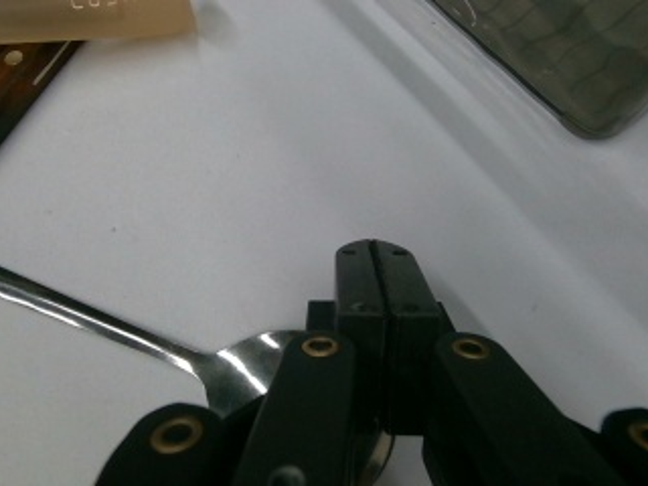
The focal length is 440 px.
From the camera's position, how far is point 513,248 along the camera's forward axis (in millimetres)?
121

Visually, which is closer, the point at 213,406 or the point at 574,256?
the point at 213,406

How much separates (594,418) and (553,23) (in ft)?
0.335

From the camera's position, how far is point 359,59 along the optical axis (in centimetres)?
14.7

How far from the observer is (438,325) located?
7.4 centimetres

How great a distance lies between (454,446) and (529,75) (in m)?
0.116

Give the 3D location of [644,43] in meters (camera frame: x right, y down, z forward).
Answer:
(0.075, -0.047, 0.102)

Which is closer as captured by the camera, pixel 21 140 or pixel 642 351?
pixel 642 351

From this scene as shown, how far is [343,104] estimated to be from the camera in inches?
5.54

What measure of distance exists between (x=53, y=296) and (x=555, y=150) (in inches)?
5.97

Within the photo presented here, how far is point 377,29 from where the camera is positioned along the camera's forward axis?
151 mm

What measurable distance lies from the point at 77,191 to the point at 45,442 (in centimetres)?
7.1

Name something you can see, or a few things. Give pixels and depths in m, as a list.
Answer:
- table (523, 264): 0.119 m
- metal spoon (49, 300): 0.123 m

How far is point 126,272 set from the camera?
12.5 cm

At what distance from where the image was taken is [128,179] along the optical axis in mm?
136

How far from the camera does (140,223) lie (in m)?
0.130

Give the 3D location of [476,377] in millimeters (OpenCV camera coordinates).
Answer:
(22, 19, 63)

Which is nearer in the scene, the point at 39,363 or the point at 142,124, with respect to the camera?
the point at 39,363
